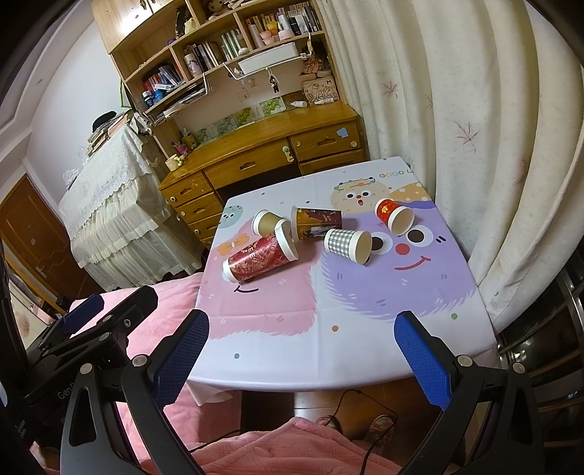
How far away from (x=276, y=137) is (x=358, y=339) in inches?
49.49

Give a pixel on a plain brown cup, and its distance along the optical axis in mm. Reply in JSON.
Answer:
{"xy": [266, 222], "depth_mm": 679}

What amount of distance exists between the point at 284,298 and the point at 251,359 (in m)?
0.179

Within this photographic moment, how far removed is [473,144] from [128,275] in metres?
2.732

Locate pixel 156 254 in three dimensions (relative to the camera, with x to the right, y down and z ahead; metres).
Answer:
(-1.311, 0.051, 1.739)

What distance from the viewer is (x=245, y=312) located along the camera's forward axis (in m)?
0.568

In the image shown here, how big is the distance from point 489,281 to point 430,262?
17.4 centimetres

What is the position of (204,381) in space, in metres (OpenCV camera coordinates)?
(-0.241, 0.336, 0.456)

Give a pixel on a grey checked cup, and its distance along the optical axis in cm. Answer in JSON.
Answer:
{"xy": [347, 244], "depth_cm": 54.0}

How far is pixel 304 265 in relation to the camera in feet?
2.025

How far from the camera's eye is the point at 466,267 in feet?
1.517

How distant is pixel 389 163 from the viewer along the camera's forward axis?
0.841m

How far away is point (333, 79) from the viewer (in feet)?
4.498

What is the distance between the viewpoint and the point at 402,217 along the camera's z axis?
0.561 meters

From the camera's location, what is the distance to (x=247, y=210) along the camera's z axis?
87.2 centimetres

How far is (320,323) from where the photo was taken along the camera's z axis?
19.53 inches

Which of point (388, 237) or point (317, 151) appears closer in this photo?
point (388, 237)

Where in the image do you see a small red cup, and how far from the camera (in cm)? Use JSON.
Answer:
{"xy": [394, 216], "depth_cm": 55.0}

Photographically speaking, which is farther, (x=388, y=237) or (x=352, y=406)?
(x=352, y=406)

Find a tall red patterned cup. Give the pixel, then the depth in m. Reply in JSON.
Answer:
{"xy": [260, 258], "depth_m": 0.587}

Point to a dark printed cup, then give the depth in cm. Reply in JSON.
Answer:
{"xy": [317, 222], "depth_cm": 62.9}

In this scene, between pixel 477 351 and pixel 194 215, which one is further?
pixel 194 215
